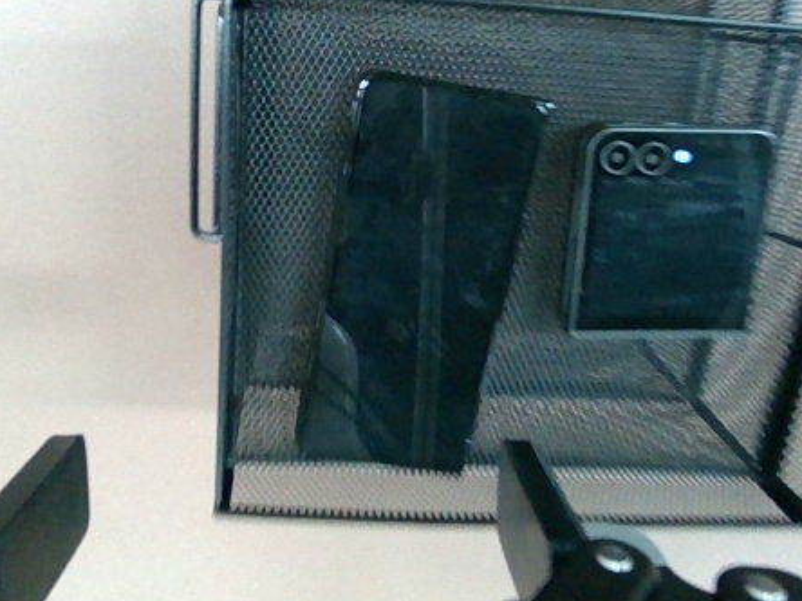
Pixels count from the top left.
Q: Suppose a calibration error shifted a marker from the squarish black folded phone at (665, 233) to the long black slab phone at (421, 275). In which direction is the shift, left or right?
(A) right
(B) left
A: (B)
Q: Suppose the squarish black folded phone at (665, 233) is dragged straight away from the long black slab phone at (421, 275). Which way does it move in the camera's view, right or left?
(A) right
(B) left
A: (A)
